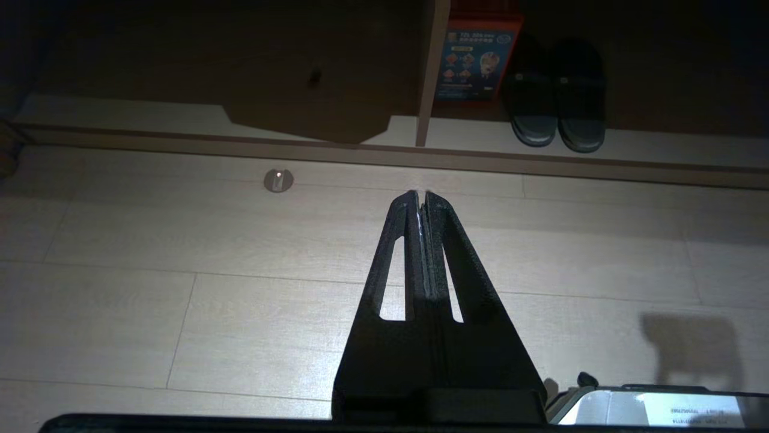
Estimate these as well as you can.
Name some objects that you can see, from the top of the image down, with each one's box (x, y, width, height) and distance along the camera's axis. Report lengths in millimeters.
- wooden cabinet: [15, 0, 754, 188], 804 mm
- red and blue box: [435, 0, 88, 101], 648 mm
- black slipper: [502, 34, 55, 113], 763 mm
- black slipper: [550, 39, 56, 114], 786 mm
- metal door stopper: [264, 169, 30, 24], 793 mm

